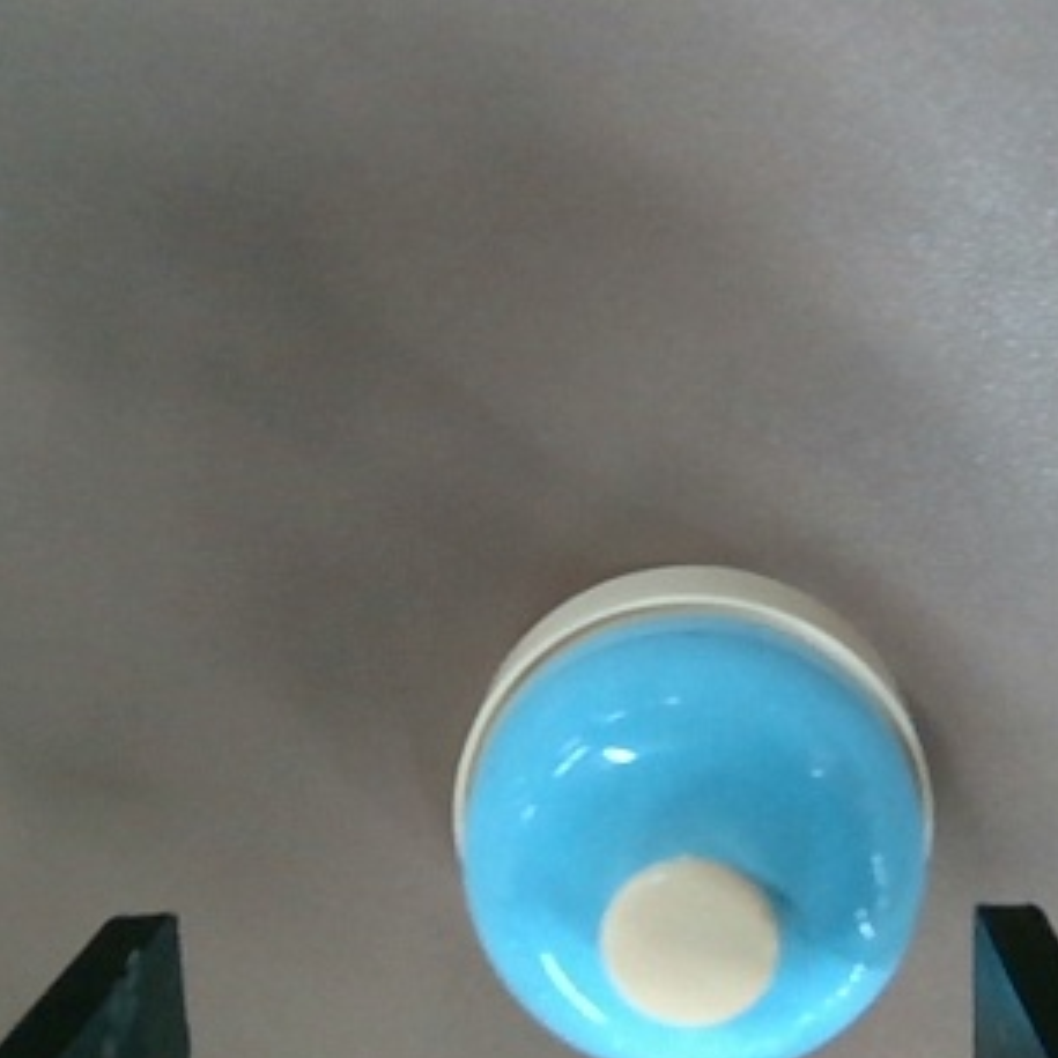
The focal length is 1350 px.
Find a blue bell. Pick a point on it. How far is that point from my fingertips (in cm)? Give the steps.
Where the fingertips would meet: pixel (578, 934), depth ≈ 16.4 cm
Blue bell: pixel (695, 862), depth ≈ 14.7 cm
Forward = object depth − fingertip depth = 14.7 − 16.4 = -1.7 cm
Right of the fingertips ≈ 1.4 cm
Down from the fingertips ≈ -1.4 cm
Straight-line distance = √(forward² + right² + down²) = √((-1.7)² + 1.4² + (-1.4)²) = 2.6 cm
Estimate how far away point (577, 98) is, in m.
0.171
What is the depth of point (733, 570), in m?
0.181
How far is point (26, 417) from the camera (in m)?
0.181
